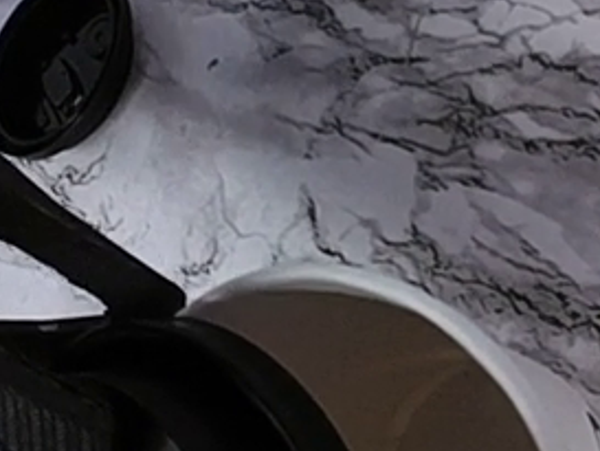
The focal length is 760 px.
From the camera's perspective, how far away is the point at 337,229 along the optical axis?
0.247 m

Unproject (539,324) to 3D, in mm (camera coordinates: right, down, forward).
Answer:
(67, 28, 206)

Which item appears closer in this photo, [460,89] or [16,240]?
[16,240]

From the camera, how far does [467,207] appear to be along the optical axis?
0.224 meters

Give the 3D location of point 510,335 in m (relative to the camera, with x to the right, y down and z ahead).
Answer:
(0.060, 0.032, 0.210)

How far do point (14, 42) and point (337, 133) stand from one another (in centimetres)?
18.0

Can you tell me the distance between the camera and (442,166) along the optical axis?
23.2 centimetres

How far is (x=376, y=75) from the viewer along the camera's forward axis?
0.250 meters

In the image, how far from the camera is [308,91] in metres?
0.264

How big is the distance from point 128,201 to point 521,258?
6.36 inches

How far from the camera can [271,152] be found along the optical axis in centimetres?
26.7

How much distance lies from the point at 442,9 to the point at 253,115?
79mm

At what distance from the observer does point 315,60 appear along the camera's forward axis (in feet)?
0.871

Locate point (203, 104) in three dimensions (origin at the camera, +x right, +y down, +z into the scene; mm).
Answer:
(-38, -46, 290)

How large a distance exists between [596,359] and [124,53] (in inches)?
8.55

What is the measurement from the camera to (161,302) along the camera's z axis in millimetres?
141

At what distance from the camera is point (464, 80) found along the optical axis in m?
0.233

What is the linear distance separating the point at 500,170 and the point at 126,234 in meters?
0.152
